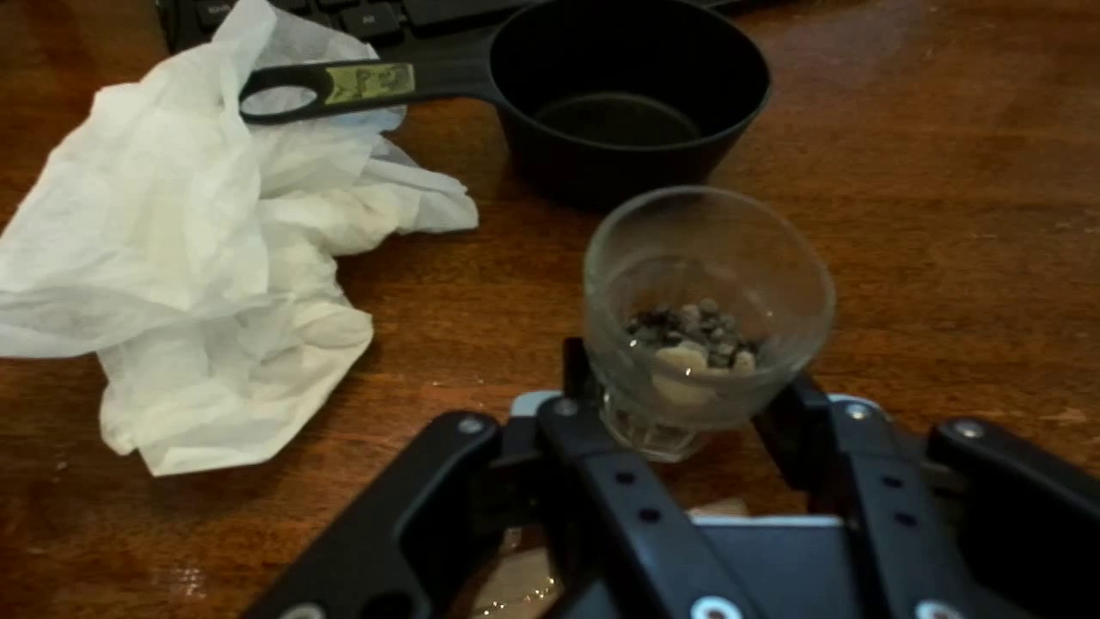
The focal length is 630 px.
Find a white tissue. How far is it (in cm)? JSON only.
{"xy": [189, 216], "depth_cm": 15.2}
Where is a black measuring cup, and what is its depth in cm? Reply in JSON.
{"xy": [624, 82], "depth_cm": 24.4}
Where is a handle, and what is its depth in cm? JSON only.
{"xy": [353, 84], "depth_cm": 19.0}
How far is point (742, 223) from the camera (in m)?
0.14
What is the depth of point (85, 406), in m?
0.17
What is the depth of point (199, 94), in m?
0.18
